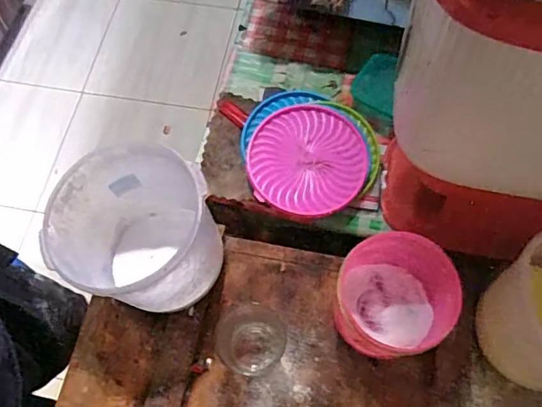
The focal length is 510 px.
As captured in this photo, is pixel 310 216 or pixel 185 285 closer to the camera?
pixel 185 285

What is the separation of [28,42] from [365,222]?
152.0cm

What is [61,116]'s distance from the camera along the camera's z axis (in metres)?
1.63

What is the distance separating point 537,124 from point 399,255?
199mm

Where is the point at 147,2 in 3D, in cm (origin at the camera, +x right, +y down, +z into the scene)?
(-42.4, -69.2, 174.3)

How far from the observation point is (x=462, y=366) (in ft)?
1.86

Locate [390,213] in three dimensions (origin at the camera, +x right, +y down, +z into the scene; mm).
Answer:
(162, 13, 685)

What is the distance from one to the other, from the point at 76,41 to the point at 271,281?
1.45 meters

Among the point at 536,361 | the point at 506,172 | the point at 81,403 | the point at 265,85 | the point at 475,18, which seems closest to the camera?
the point at 475,18

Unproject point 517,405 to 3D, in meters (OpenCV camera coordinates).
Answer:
(0.283, 0.232, 0.582)

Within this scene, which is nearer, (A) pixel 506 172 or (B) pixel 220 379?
(A) pixel 506 172

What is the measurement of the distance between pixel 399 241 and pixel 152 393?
1.058 feet

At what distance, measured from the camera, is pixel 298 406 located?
570 mm

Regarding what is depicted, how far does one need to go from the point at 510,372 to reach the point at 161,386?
38.2cm

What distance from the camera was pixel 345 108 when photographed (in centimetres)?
71.6

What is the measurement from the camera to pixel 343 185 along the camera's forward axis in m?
0.67

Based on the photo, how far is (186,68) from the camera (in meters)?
1.64

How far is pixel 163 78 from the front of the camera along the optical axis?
1650mm

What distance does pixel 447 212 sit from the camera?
652mm

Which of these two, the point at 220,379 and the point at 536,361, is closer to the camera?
the point at 536,361

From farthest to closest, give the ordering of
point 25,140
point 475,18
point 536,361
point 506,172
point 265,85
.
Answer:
point 25,140 > point 265,85 > point 506,172 > point 536,361 > point 475,18

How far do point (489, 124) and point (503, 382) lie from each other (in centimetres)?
30.1

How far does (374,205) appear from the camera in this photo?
2.219 ft
